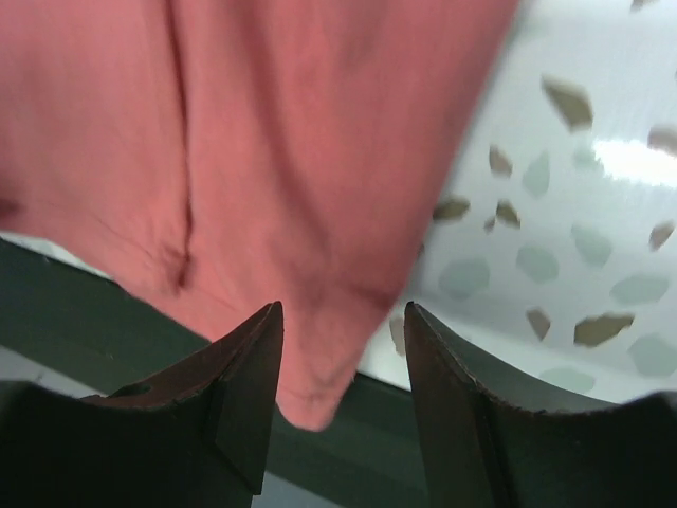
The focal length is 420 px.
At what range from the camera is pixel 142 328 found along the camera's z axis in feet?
0.818

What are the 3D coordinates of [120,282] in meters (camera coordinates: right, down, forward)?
(-0.125, 0.012, 0.227)

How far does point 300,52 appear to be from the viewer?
0.138 m

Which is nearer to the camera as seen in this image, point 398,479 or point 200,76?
point 200,76

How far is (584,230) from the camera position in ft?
0.434

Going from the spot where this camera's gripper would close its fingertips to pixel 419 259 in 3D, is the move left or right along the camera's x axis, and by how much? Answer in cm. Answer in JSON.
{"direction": "right", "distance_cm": 2.9}

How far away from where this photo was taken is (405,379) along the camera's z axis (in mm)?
193

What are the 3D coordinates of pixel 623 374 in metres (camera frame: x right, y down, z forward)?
(0.102, 0.042, 0.151)

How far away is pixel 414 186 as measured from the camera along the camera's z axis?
0.145 m

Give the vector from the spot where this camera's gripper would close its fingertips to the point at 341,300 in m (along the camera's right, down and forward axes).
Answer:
(-0.001, -0.001, 0.027)

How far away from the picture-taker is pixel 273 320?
12.7 centimetres

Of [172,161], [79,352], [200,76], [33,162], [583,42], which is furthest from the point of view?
[79,352]

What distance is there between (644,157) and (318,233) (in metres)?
0.109

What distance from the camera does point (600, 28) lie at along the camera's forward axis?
10.7cm

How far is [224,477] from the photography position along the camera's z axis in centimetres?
7.8

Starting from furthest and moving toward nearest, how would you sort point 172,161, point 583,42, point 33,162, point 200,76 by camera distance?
point 33,162 → point 172,161 → point 200,76 → point 583,42

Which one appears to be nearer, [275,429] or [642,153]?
[642,153]

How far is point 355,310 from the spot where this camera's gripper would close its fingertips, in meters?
0.028

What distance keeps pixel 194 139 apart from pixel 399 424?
16.2 cm

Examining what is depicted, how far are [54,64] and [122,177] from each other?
2.11 inches

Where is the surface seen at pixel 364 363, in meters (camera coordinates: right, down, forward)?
(0.008, 0.049, 0.199)

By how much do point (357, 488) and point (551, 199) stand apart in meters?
0.198

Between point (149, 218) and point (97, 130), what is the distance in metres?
0.045

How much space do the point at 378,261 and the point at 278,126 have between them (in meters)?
0.063

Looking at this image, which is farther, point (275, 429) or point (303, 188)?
point (275, 429)

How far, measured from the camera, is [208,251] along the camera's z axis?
0.639 feet

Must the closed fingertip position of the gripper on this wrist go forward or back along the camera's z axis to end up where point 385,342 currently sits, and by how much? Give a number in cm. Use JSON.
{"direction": "forward", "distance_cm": 3.8}
